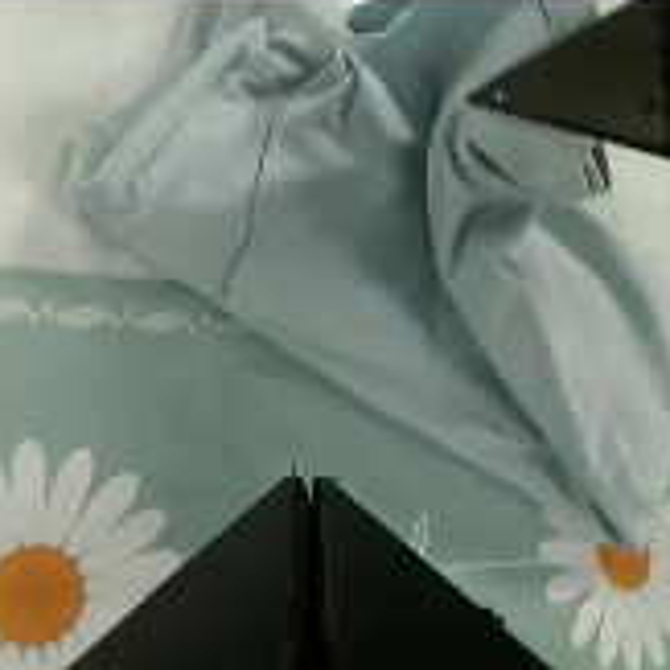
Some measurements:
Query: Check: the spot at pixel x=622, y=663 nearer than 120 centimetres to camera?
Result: yes
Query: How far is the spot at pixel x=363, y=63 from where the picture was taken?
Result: Along the camera's viewing axis, the spot at pixel x=363, y=63 is 50.1 centimetres out.
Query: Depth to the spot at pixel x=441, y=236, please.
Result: The distance from the camera to the spot at pixel x=441, y=236 is 47.1 centimetres.
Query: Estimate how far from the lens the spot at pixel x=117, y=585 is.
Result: From the viewpoint of this photo, the spot at pixel x=117, y=585 is 38.4 centimetres away.
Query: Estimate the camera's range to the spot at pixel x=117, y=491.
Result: The spot at pixel x=117, y=491 has a depth from the camera of 39.3 centimetres.
